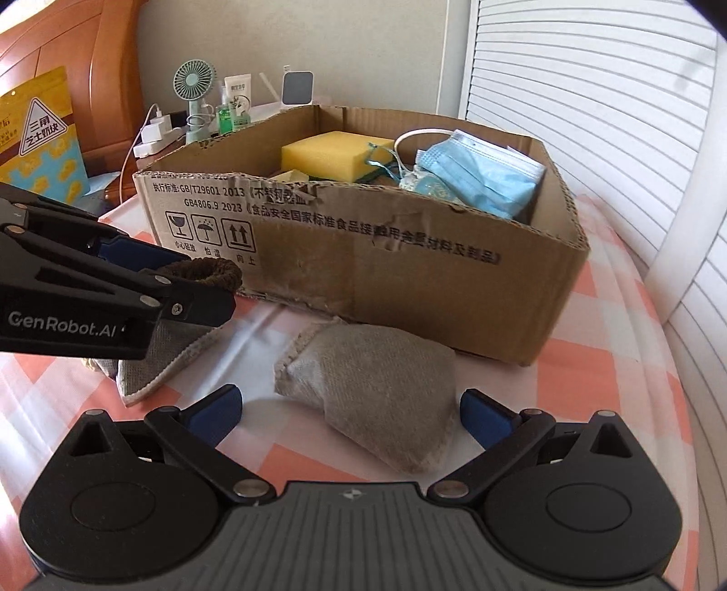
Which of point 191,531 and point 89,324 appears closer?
point 191,531

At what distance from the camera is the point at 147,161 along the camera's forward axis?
0.596 metres

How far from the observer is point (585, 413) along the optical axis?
138mm

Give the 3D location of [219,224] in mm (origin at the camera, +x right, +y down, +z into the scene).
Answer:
(-72, -46, 168)

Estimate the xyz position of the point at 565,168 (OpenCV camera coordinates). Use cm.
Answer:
(31.8, -21.4, 40.1)

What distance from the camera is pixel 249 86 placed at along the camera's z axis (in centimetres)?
53.4

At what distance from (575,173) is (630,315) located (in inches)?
11.79

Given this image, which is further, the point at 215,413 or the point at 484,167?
the point at 484,167

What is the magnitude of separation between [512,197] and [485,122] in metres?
0.592

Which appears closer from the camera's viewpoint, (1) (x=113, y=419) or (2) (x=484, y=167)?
(1) (x=113, y=419)

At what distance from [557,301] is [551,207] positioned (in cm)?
8.5

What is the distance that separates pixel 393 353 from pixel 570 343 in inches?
4.58

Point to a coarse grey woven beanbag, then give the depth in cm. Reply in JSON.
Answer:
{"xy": [377, 387], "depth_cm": 13.5}

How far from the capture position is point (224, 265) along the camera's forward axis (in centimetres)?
16.2

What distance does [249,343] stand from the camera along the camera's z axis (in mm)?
172

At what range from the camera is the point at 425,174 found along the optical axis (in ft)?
0.762

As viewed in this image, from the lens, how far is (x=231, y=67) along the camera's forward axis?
27.20 inches

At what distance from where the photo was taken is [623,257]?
251mm
